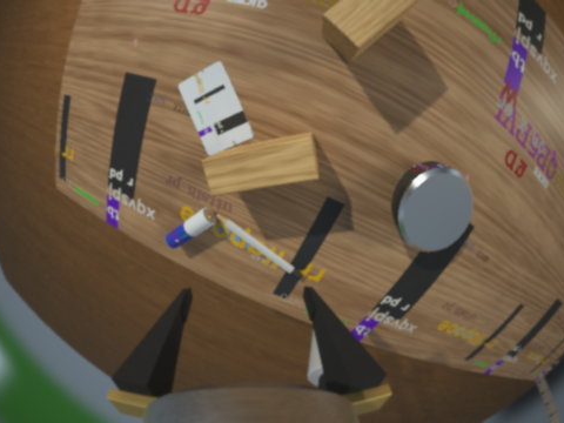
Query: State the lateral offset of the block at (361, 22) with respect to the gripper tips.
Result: Right: 80 millimetres
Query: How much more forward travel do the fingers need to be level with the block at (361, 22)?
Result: Around 32 millimetres
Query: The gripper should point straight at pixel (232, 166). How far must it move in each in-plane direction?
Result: Left: 12 millimetres, then up: 73 millimetres
